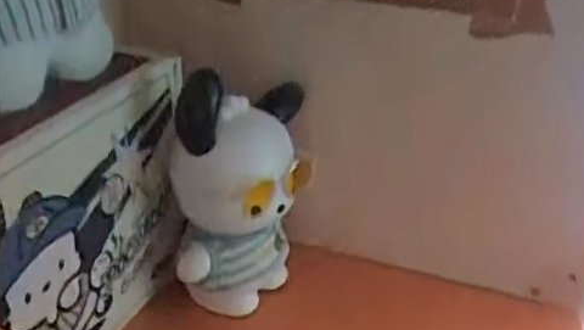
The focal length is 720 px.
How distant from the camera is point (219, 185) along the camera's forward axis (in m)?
0.528

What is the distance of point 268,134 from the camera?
0.526m

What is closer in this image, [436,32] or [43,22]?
[43,22]

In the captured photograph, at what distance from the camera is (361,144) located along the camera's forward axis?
1.852 ft

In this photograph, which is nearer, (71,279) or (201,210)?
(71,279)

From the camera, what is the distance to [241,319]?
584mm

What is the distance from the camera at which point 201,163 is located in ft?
1.714

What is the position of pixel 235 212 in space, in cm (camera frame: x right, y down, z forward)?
(-4.0, 3.4, 51.1)

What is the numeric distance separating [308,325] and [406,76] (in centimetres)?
23.7

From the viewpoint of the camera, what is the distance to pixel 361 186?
62.6 cm

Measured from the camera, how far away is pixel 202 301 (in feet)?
1.867

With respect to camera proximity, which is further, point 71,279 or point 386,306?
point 386,306

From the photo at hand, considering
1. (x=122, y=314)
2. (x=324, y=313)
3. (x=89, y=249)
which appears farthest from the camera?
(x=324, y=313)

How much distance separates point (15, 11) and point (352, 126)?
24.2cm

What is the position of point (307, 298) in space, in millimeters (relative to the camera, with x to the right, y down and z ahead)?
(13, 115, 619)

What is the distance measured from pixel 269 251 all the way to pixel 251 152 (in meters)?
0.092

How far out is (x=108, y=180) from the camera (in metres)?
0.492

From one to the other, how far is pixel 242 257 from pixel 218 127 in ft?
0.389

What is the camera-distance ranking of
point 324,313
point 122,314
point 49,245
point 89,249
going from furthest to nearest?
point 324,313 > point 122,314 > point 89,249 > point 49,245

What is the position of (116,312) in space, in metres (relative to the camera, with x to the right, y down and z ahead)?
(-0.132, 0.110, 0.542)

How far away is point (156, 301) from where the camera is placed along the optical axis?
57.6cm

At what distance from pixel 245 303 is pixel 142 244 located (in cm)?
9.5

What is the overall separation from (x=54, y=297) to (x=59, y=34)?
16.7 cm
